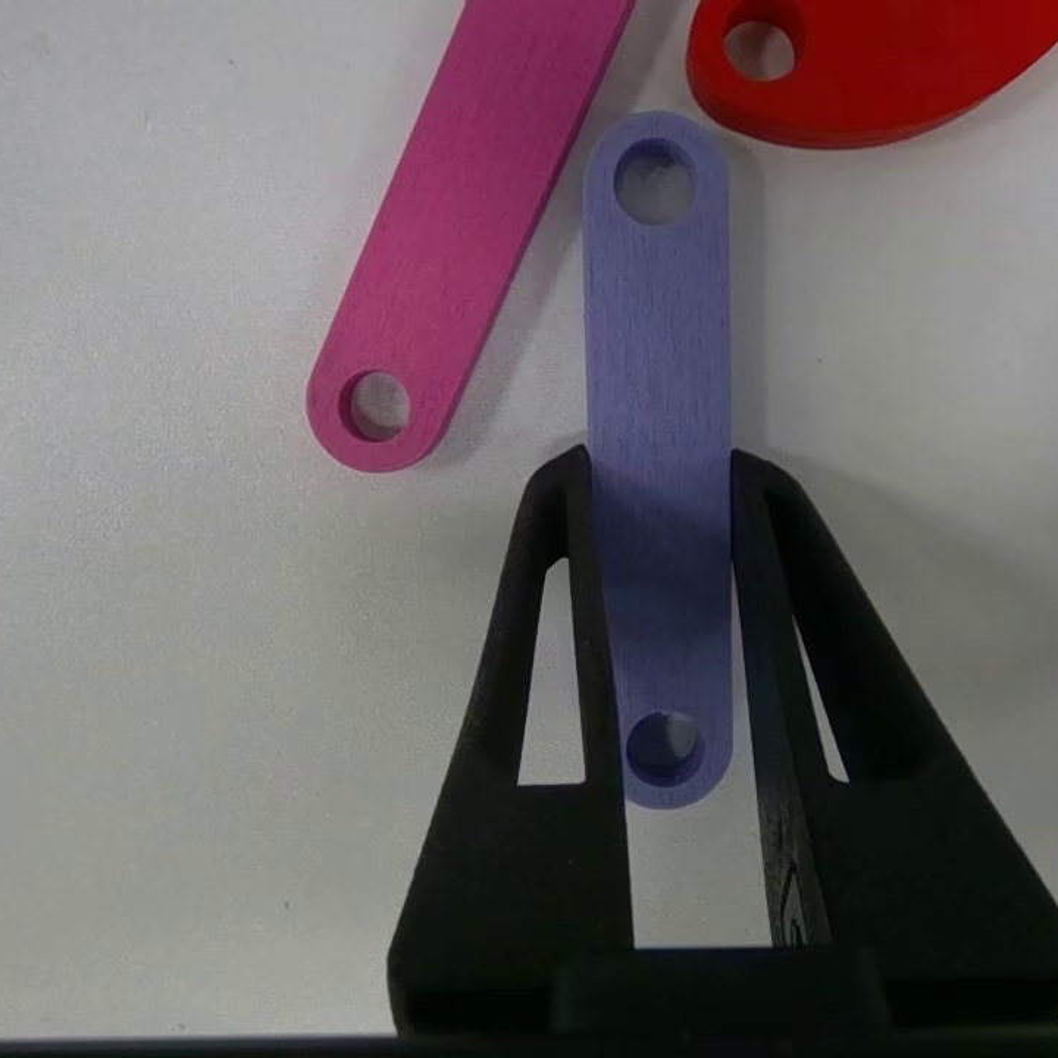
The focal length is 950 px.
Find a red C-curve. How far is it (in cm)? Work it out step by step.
Position in the image: (883, 60)
Endpoints: (686, 75), (1020, 75)
Size in the image = 1020 − 686 = 334 px
True size ≈ 4.0 cm
Distance from the camera = focal length × true size ÷ size in the image = 950 × 4.0 ÷ 334 = 11.4 cm
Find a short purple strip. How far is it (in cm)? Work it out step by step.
Position in the image: (657, 338)
Endpoints: (654, 112), (664, 807)
Size in the image = √((664 − 654)² + (807 − 112)²) = 695 px
True size ≈ 8.6 cm
Distance from the camera = focal length × true size ÷ size in the image = 950 × 8.6 ÷ 695 = 11.8 cm
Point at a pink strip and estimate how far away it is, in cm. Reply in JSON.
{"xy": [457, 237], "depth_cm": 11.7}
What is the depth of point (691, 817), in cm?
13.2
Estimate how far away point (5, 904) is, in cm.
13.5
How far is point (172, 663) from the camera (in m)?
0.131
